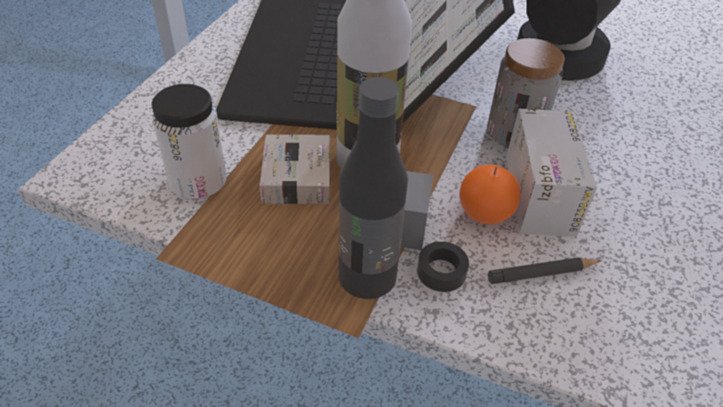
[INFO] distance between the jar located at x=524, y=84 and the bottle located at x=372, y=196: 29.5 cm
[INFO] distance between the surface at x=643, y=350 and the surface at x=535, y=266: 12.6 cm
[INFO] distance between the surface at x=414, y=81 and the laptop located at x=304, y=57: 18.7 cm
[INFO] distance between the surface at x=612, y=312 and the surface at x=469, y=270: 14.6 cm
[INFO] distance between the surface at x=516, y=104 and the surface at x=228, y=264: 37.9 cm
